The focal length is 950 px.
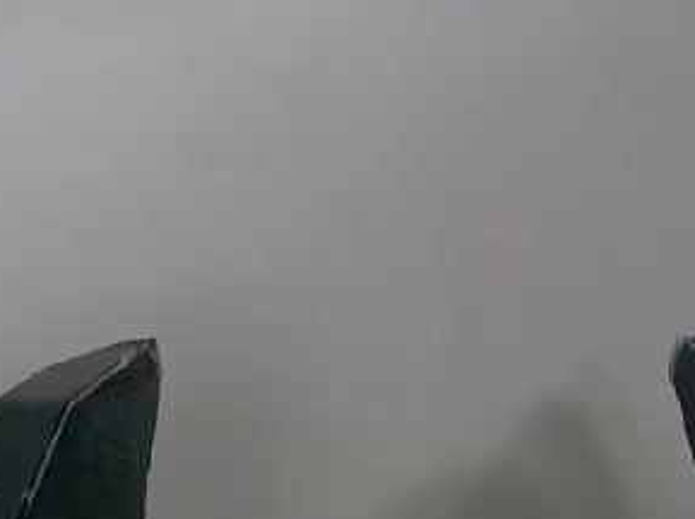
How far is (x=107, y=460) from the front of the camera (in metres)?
0.083

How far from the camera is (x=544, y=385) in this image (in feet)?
0.409

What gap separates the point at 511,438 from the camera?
12.1 centimetres

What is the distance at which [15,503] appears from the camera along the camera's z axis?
0.212 feet
